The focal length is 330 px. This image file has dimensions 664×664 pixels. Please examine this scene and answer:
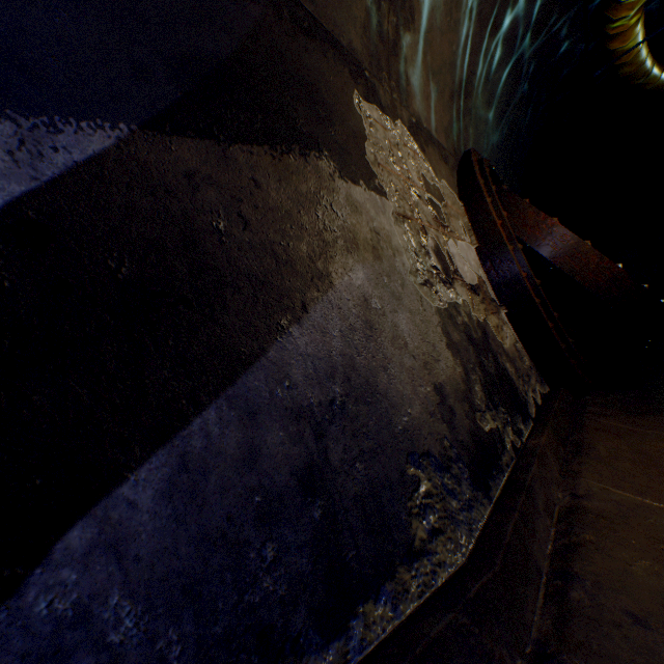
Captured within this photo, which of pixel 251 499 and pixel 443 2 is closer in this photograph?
pixel 251 499

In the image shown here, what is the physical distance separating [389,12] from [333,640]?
343 centimetres

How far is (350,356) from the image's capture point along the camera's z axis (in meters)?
1.15

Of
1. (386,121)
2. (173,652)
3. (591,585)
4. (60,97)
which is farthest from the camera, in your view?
(386,121)

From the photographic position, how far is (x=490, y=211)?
2.94 meters

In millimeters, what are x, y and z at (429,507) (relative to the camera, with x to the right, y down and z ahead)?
(324, 588, 1109)

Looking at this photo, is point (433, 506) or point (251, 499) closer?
point (251, 499)

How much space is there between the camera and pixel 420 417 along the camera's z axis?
4.08 ft

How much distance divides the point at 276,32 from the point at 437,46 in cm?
230

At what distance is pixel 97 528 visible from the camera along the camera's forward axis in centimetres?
70

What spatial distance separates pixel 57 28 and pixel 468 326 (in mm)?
2173

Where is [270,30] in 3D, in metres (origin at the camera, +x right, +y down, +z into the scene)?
(-0.26, -1.29, 1.42)

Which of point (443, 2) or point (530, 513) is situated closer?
point (530, 513)

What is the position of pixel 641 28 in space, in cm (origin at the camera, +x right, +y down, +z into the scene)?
(408, -400, 438)

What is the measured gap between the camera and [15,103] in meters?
0.88

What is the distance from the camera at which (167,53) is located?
115cm

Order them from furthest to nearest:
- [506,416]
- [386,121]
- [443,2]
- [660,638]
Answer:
[443,2] → [386,121] → [506,416] → [660,638]

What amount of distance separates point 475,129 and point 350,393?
431 centimetres

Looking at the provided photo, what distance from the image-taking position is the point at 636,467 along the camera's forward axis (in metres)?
2.04

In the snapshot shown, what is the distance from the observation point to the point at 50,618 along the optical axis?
0.64 meters

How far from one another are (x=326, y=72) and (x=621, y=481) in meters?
2.74

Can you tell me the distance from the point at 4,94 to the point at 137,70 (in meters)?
0.38

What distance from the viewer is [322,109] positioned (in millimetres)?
1557
